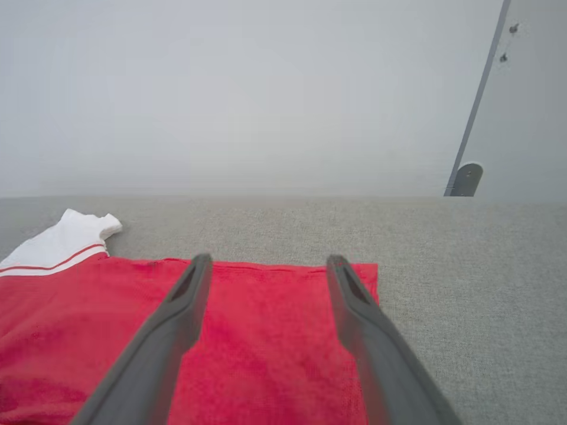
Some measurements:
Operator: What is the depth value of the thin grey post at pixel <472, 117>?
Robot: around 46.5 cm
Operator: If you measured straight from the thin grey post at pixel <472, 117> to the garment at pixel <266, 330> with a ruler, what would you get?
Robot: around 45.5 cm
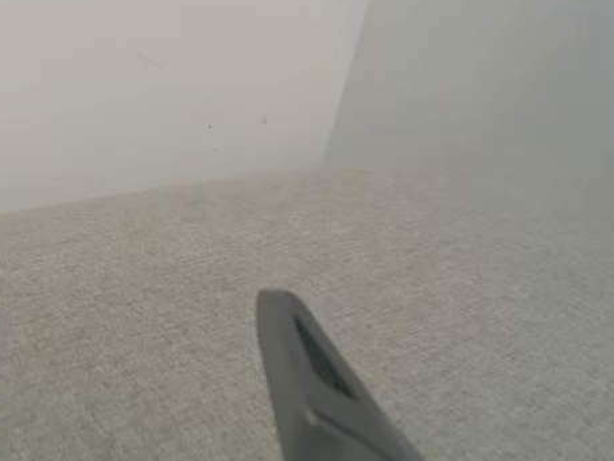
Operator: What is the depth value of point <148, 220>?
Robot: around 27.9 cm
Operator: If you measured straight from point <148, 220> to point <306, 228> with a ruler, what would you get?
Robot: around 6.9 cm
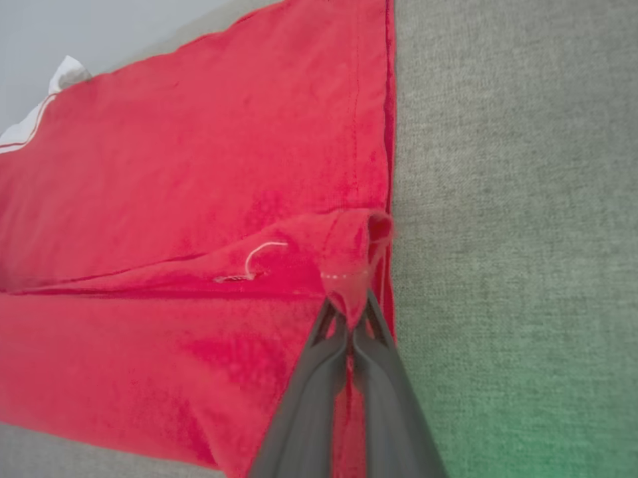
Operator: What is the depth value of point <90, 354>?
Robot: around 15.1 cm
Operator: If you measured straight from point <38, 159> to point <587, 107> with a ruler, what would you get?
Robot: around 33.5 cm
